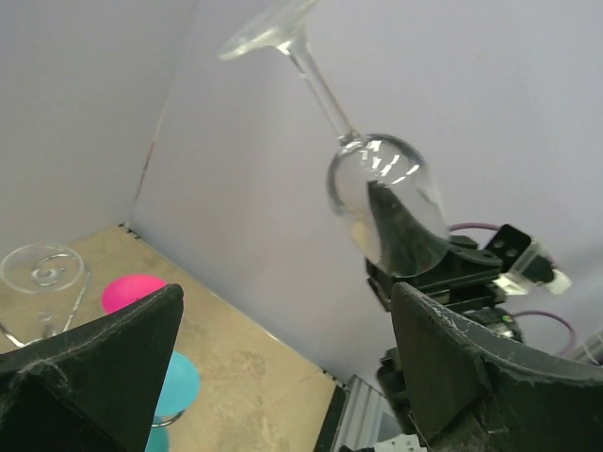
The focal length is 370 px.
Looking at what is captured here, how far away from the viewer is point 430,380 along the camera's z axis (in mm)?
104

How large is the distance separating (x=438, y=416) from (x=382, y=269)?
0.170 metres

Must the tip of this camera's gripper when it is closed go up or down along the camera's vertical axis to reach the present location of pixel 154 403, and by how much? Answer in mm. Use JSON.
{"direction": "down", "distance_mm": 32}

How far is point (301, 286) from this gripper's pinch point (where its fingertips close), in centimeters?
75.7

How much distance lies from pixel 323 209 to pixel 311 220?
0.041 metres

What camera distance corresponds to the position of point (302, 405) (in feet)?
2.651

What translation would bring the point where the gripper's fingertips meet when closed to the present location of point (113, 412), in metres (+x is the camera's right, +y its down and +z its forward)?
(-0.042, 0.023, -0.054)

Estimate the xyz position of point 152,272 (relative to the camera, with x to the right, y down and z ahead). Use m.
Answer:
(-0.378, 0.106, 0.895)

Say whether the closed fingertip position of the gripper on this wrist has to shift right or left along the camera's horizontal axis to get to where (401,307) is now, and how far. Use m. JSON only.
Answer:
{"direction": "right", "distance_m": 0.043}

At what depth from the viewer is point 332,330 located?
2.995 ft

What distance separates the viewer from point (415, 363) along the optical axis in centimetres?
11.6

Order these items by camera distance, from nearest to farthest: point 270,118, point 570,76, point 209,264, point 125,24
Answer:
1. point 570,76
2. point 125,24
3. point 270,118
4. point 209,264

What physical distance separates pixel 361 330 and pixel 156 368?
2.664 feet

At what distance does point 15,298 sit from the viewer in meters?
0.684

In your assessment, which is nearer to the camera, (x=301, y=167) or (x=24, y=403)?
(x=24, y=403)

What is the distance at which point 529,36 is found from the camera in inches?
22.69

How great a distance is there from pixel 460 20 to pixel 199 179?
0.635m

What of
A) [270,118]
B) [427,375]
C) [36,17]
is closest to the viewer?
[427,375]

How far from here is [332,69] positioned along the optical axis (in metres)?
0.697

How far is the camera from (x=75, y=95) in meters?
0.634

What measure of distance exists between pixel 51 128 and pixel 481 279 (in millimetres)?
706

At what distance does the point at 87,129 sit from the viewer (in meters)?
0.698

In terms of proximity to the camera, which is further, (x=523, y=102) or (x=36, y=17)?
(x=523, y=102)

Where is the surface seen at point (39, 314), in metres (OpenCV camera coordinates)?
(-0.503, 0.160, 0.682)

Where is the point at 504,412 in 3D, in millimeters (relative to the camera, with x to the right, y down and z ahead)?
(36, 33, 66)

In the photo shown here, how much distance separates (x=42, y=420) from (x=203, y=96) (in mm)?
839

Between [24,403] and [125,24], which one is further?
[125,24]
